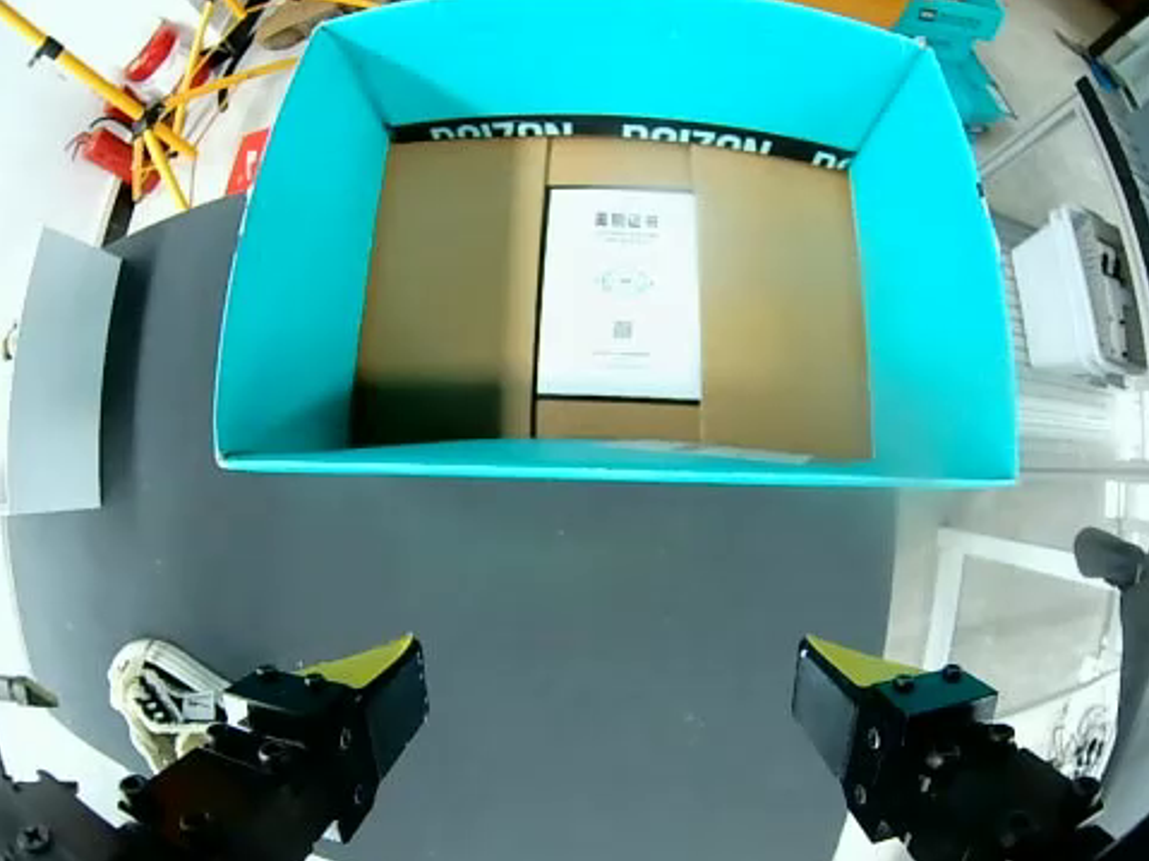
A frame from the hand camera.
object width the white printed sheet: 11.5 cm
